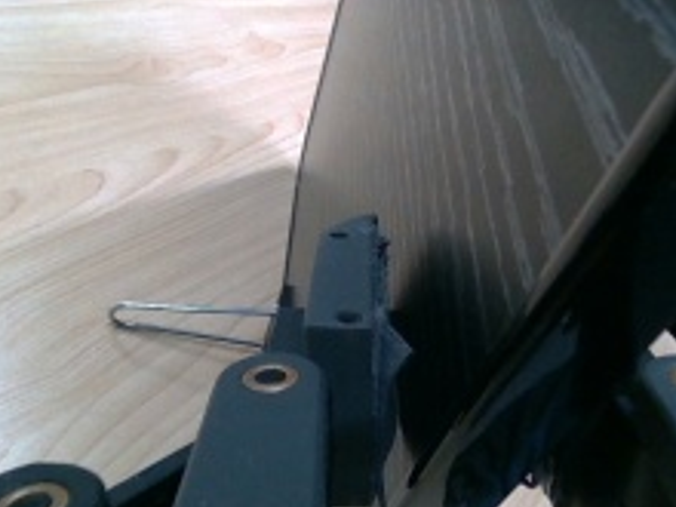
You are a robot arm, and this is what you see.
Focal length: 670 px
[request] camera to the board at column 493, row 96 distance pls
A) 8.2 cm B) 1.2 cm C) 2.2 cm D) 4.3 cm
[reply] A
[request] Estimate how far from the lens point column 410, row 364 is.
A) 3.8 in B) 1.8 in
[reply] A
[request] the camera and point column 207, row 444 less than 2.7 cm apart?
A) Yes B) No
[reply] B
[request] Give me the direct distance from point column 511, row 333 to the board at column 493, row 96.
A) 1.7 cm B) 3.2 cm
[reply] B
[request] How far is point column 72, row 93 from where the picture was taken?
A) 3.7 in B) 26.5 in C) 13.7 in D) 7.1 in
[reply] C
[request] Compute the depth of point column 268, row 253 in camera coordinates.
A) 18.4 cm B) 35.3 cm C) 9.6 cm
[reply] B
